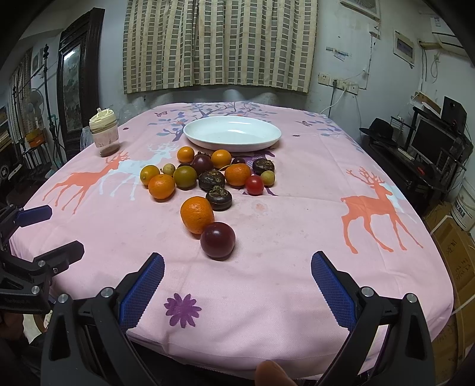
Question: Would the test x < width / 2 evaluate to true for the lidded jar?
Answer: yes

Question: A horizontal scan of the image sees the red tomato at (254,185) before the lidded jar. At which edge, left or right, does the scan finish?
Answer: left

